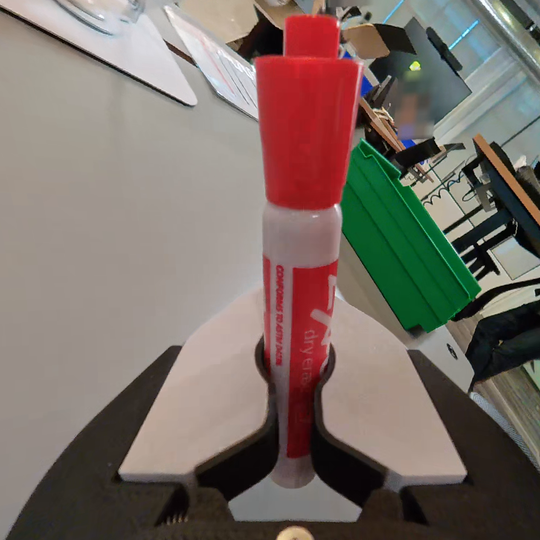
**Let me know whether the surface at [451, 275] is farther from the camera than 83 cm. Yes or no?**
no

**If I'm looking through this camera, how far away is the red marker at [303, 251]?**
6.9 cm

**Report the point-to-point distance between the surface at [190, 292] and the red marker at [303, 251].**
17.7 cm

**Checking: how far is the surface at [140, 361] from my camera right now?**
17.9 cm

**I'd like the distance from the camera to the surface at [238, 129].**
48.8 cm

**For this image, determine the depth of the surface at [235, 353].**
9.2 cm

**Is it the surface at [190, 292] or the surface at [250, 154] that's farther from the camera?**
the surface at [250, 154]

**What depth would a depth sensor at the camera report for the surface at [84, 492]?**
5.9 cm

